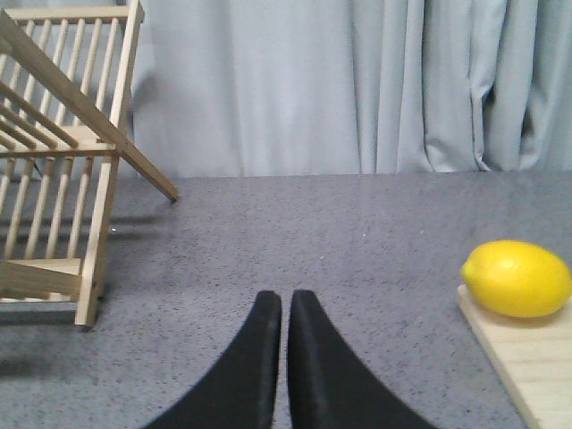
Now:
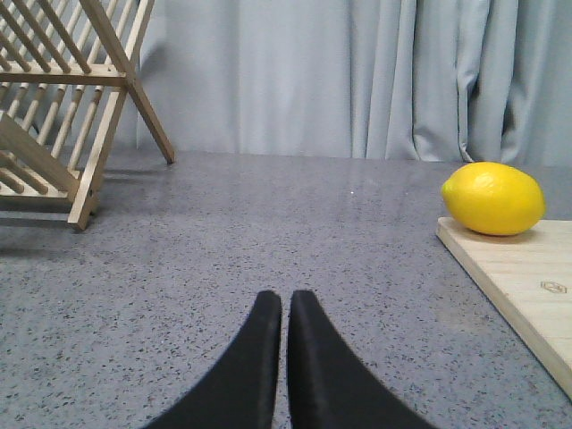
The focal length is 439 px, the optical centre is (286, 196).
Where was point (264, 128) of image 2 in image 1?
[267, 149]
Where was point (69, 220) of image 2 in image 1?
[76, 321]
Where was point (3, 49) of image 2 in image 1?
out of view
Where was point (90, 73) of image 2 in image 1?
[78, 147]
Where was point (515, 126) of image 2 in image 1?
[534, 132]
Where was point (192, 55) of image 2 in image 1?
[185, 83]
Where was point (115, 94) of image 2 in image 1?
[107, 165]
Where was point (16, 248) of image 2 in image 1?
[27, 363]
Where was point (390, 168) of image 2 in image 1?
[402, 189]
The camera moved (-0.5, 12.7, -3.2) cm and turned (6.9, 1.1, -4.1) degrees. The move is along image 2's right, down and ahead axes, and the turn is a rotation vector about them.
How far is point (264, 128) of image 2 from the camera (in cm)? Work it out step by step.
Match in image 1: (267, 149)
Lens distortion: small
With the camera's turn undone = (267, 149) rotated by (-6.9, -1.1, 4.1) degrees = (260, 200)
Disparity in y = 200 − 128 = 72 px
Pixels from centre = 200 − 196 = 4 px
Depth = (focal length × move down − pixels from centre × move ahead) / disparity = (439 × 12.7 − 4 × (-3.2)) / 72 = (5575.3 − (-12.8)) / 72 = 5588.1 / 72 = 77.6 cm
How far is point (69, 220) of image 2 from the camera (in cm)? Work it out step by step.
Match in image 1: (76, 321)
Lens distortion: small
With the camera's turn undone = (76, 321) rotated by (-6.9, -1.1, 4.1) degrees = (46, 365)
Disparity in y = 365 − 220 = 145 px
Pixels from centre = 365 − 196 = 169 px
Depth = (focal length × move down − pixels from centre × move ahead) / disparity = (439 × 12.7 − 169 × (-3.2)) / 145 = (5575.3 − (-540.8)) / 145 = 6116.1 / 145 = 42.2 cm
